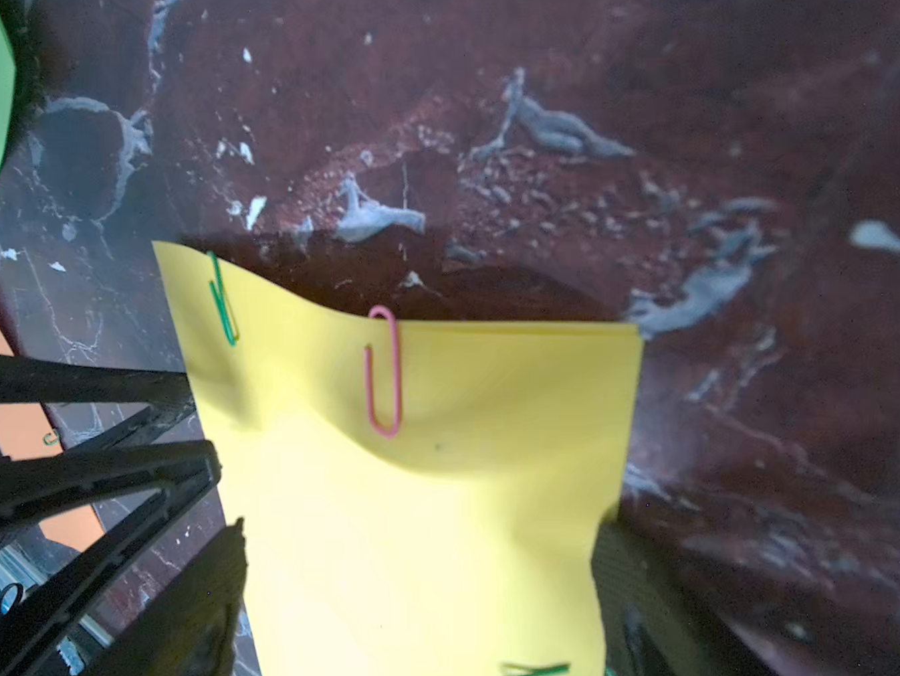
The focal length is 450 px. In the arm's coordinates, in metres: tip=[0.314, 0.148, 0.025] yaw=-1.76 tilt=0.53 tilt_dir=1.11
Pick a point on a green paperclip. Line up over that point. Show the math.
Green paperclip: pixel (559, 669)
Spot straight below the gripper: (457, 496)
Offset right in the image ≈ 0.027 m
Offset up in the image ≈ -0.039 m
Image right, in the arm's axes = (cos(yaw), sin(yaw)) = (cos(-1.76), sin(-1.76)) = (-0.188, -0.982)
Image up, in the arm's axes = (-sin(yaw), cos(yaw)) = (0.982, -0.188)
Move = offset right · image right + offset up · image up = 0.027 · (-0.188, -0.982) + (-0.039) · (0.982, -0.188) = (-0.043, -0.019) m
New position = tip + move = (0.314, 0.148) + (-0.043, -0.019) = (0.271, 0.129) m
Length of the move = √((-0.043)² + (-0.019)²) = 0.047 m
Lined up before moving (within 0.02 m)? 0.047 ≥ 0.02, so no
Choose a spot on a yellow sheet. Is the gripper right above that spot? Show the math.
Yellow sheet: pixel (420, 541)
Spot straight below the gripper: (457, 496)
Offset right in the image ≈ -0.011 m
Offset up in the image ≈ -0.020 m
Image right, in the arm's axes = (cos(yaw), sin(yaw)) = (cos(-1.76), sin(-1.76)) = (-0.188, -0.982)
Image up, in the arm's axes = (-sin(yaw), cos(yaw)) = (0.982, -0.188)
Move = offset right · image right + offset up · image up = -0.011 · (-0.188, -0.982) + (-0.020) · (0.982, -0.188) = (-0.018, 0.015) m
New position = tip + move = (0.314, 0.148) + (-0.018, 0.015) = (0.296, 0.163) m
Length of the move = √((-0.018)² + 0.015²) = 0.023 m
Lined up (within 0.02 m)? 0.023 ≥ 0.02, so no
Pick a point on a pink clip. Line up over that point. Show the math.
Pink clip: pixel (380, 309)
Spot straight below the gripper: (457, 496)
Offset right in the image ≈ -0.024 m
Offset up in the image ≈ 0.039 m
Image right, in the arm's axes = (cos(yaw), sin(yaw)) = (cos(-1.76), sin(-1.76)) = (-0.188, -0.982)
Image up, in the arm's axes = (-sin(yaw), cos(yaw)) = (0.982, -0.188)
Move = offset right · image right + offset up · image up = -0.024 · (-0.188, -0.982) + 0.039 · (0.982, -0.188) = (0.043, 0.016) m
New position = tip + move = (0.314, 0.148) + (0.043, 0.016) = (0.357, 0.164) m
Length of the move = √(0.043² + 0.016²) = 0.046 m
Lined up before moving (within 0.02 m)? 0.046 ≥ 0.02, so no
